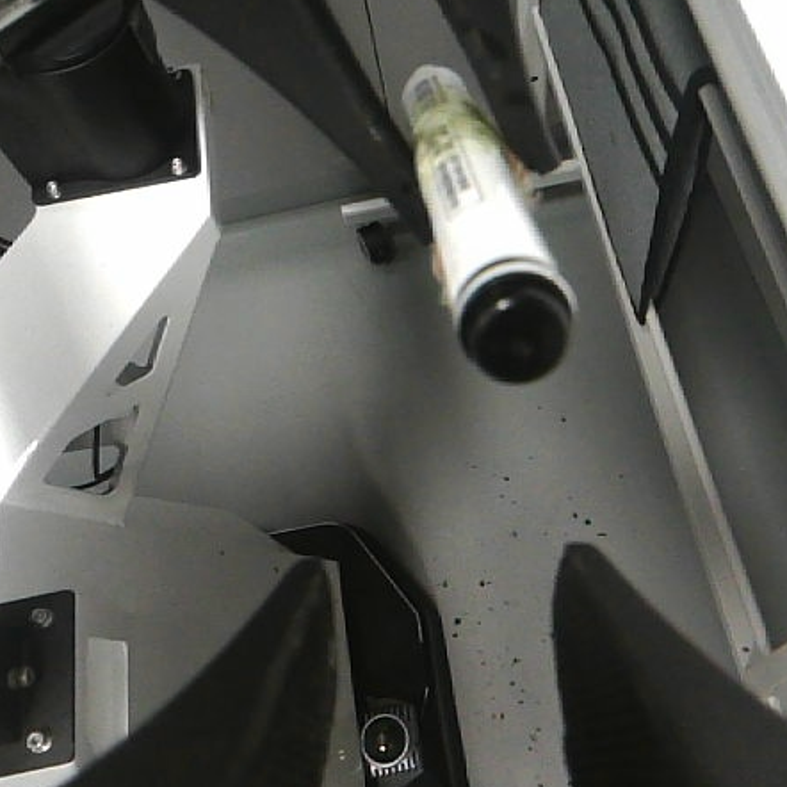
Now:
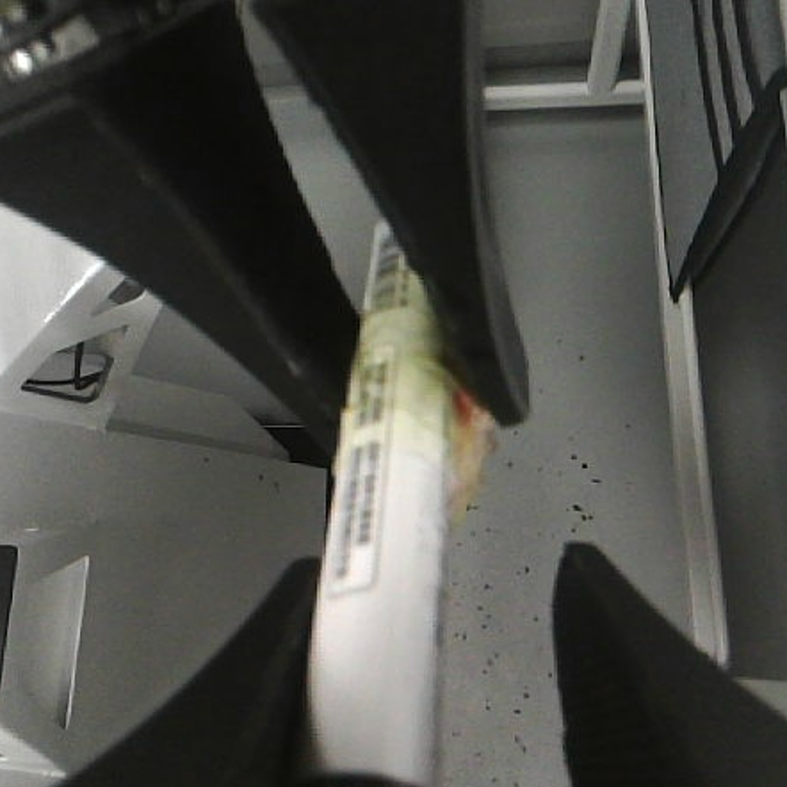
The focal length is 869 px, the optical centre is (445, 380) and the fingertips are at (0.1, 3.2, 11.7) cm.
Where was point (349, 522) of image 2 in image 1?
[450, 187]
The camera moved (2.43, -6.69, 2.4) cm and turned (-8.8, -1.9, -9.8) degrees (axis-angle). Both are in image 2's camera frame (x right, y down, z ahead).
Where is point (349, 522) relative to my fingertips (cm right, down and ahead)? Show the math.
Same point in image 1: (450, 187)
Lens distortion: small
Corrected for the turn = (450, 187) rotated by (8.8, 1.9, 9.8) degrees = (526, 48)
Parallax in y = 48 − 522 = -474 px
Pixels from centre = 48 − 380 = -332 px
Depth = (focal length × move down − pixels from centre × move ahead) ÷ parallax = (869 × (-6.69) − (-332) × 2.4) ÷ (-474) = (-5813.61 − (-796.8)) ÷ (-474) = -5016.81 ÷ (-474) = 10.6 cm
Right of the camera = (x − centre x) × depth ÷ focal length = (349 − 445) × 10.6 ÷ 869 = -1.2 cm
Down from the camera = (y − centre y) × depth ÷ focal length = (522 − 380) × 10.6 ÷ 869 = 1.7 cm
From the fingertips = (right, down, depth) − fingertips = (-1.2, 1.7, 10.6) − (0.1, 3.2, 11.7) = (-1.3, -1.5, -1.1) cm
Would the fingertips close on that exact spot? maybe
